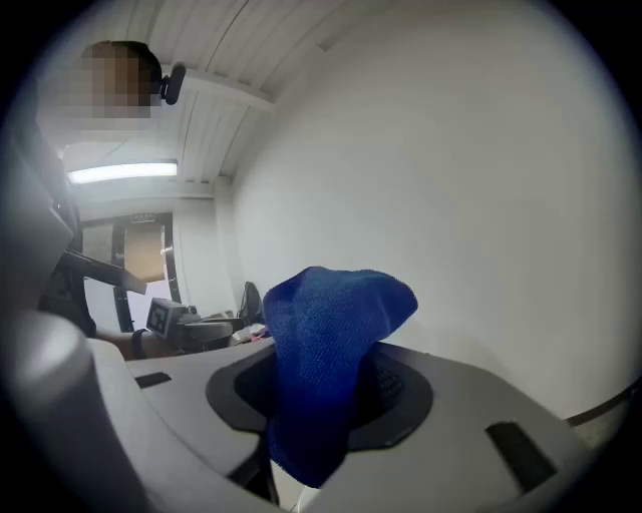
(1) the blue cloth located at <326, 352> further from lens than the point at <263, 281>
Format: JSON
Solution: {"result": false}
(2) Roughly how far is the blue cloth located at <326, 352> from the point at <319, 134> in the actual scene (millimeters)? Format: JSON
Solution: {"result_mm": 905}
(3) Which lies at a shorter distance from the camera: the point at <222, 210> or the point at <313, 191>? Format: JSON
Solution: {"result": "point at <313, 191>"}
(4) Of the point at <288, 151> and the point at <319, 134>, which is a longer way from the camera? Format: JSON
Solution: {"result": "point at <288, 151>"}
(5) Please compare the point at <309, 385> and the point at <337, 217> and say which is nearer to the camera. Format: JSON
Solution: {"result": "point at <309, 385>"}
